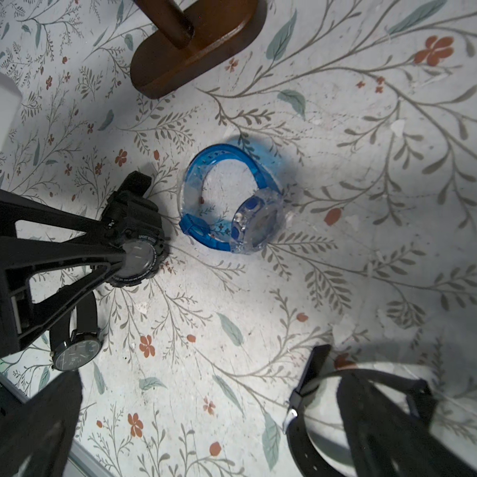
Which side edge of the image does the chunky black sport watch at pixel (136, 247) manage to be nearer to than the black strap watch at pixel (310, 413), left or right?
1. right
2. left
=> 2
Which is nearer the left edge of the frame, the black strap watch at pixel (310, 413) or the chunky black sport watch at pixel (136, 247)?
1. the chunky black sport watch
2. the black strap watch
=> 1
